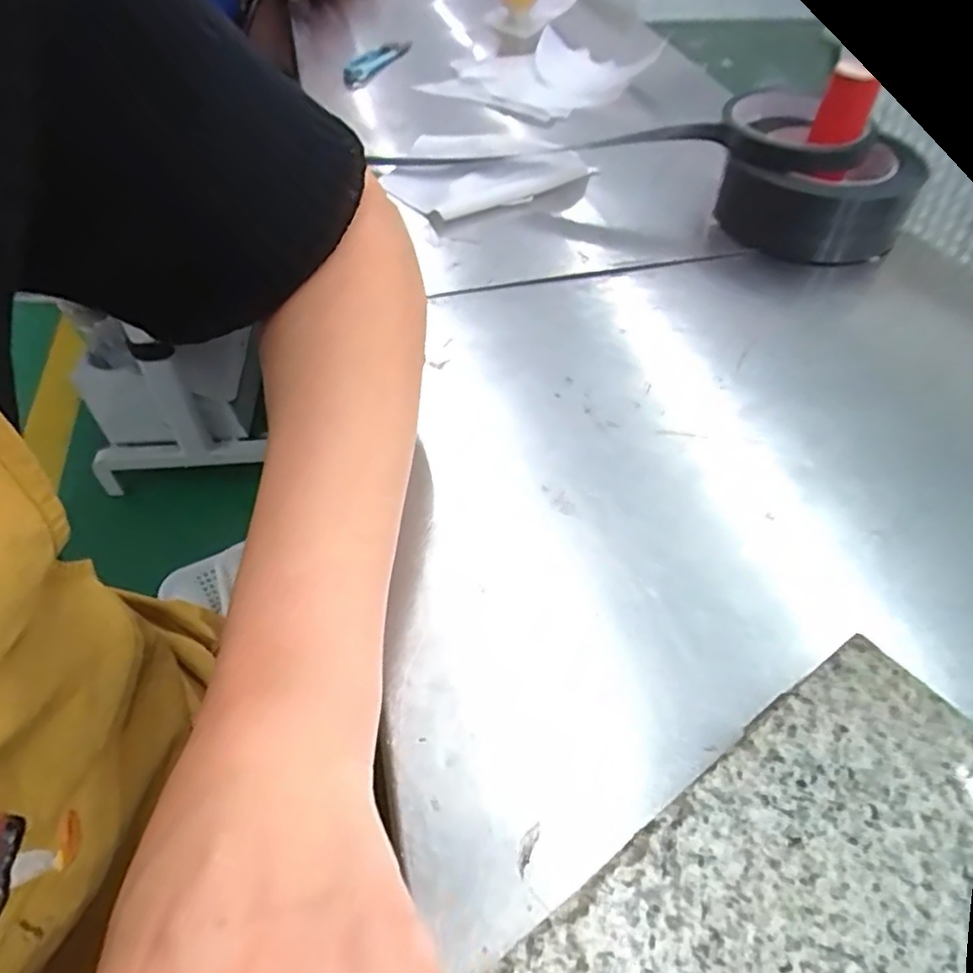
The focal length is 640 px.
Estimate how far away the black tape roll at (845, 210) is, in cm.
45.5
